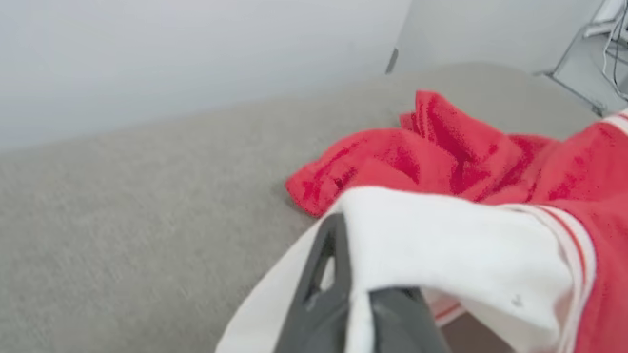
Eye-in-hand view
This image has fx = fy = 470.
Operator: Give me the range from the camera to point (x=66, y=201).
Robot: About 27.5 centimeters
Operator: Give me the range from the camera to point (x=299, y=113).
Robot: About 37.7 centimeters
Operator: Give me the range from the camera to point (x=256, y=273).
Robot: About 25.9 centimeters
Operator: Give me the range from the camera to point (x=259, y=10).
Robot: About 50.6 centimeters
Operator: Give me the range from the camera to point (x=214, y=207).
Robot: About 28.8 centimeters
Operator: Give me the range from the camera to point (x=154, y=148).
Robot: About 31.7 centimeters
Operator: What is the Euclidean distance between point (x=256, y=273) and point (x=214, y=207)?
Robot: About 5.3 centimeters
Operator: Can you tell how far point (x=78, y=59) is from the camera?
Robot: About 42.7 centimeters
